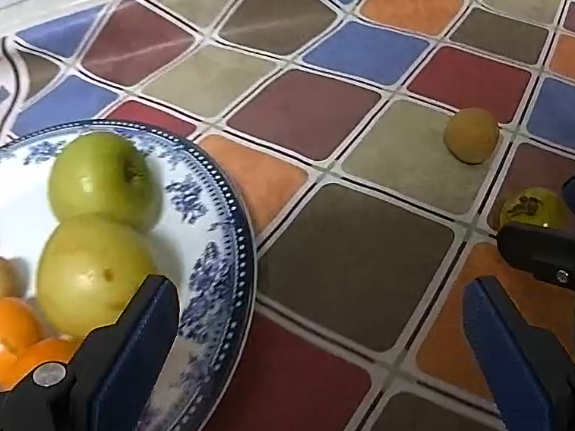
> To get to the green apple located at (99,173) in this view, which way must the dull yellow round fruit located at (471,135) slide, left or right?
Left.
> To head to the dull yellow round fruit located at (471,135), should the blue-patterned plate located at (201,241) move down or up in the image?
Up.
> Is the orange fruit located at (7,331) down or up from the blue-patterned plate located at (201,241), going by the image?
Down.
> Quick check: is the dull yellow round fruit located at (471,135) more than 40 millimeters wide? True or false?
False.
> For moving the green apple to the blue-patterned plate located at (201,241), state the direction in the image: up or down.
Down.
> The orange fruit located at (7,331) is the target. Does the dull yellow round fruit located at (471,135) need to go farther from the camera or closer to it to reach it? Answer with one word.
Closer.
